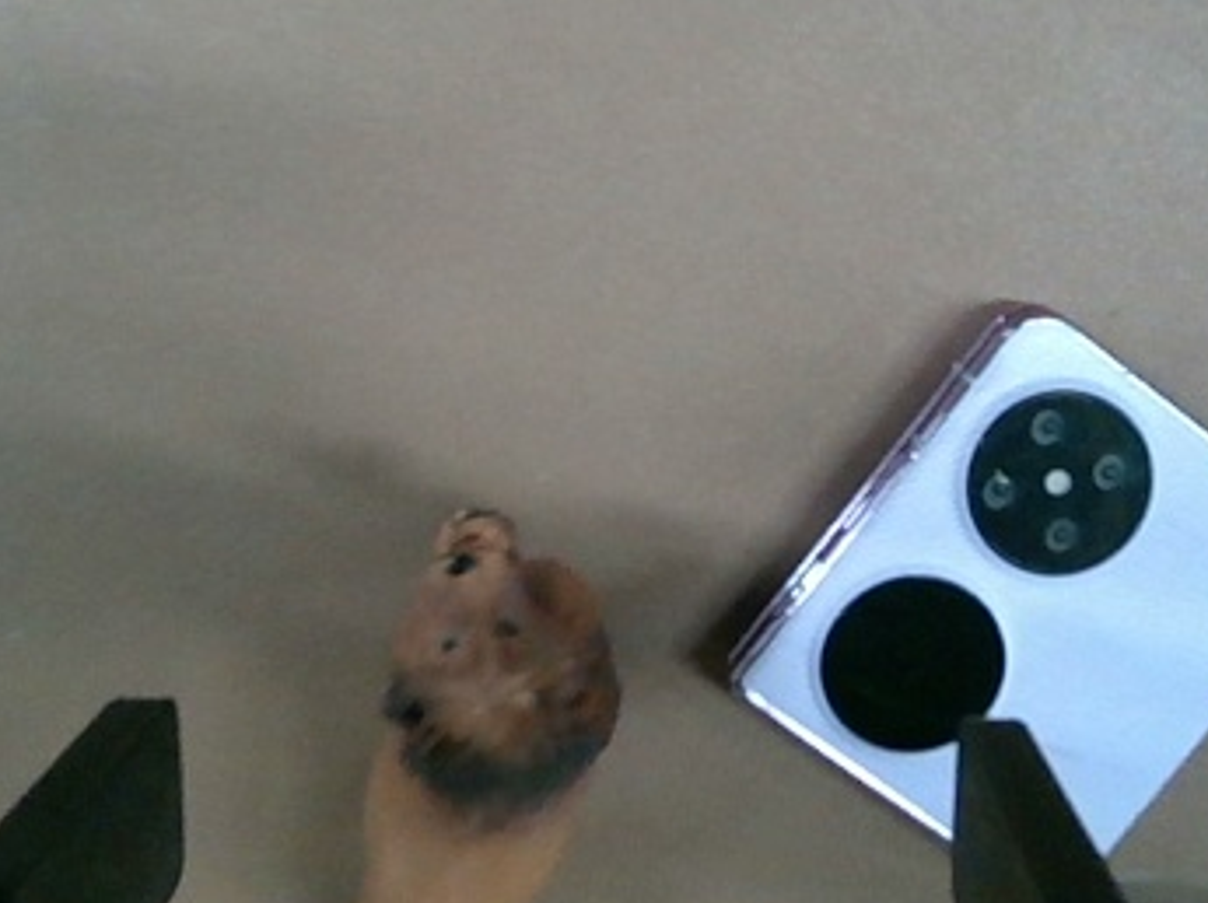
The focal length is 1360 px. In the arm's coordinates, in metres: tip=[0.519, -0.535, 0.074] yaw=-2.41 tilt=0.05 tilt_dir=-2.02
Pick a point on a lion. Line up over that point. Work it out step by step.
Lion: at (470, 792)
Going straight down, the gripper lands at: (572, 751)
Error right in the picture ≈ -0.014 m
Error up in the picture ≈ -0.005 m
Picture right, in the arm's axes = (cos(yaw), sin(yaw)) = (cos(-2.41), sin(-2.41)) = (-0.744, -0.668)
Picture up, in the arm's axes = (-sin(yaw), cos(yaw)) = (0.668, -0.744)
Move = error right × picture right + error up × picture up = -0.014 × (-0.744, -0.668) + (-0.005) × (0.668, -0.744) = (0.007, 0.013) m
Goal = tip + move = (0.519, -0.535) + (0.007, 0.013) = (0.526, -0.522) m
Distance to move = √(0.007² + 0.013²) = 0.015 m
Lined up before moving (within 0.02 m)? 0.015 < 0.02, so yes
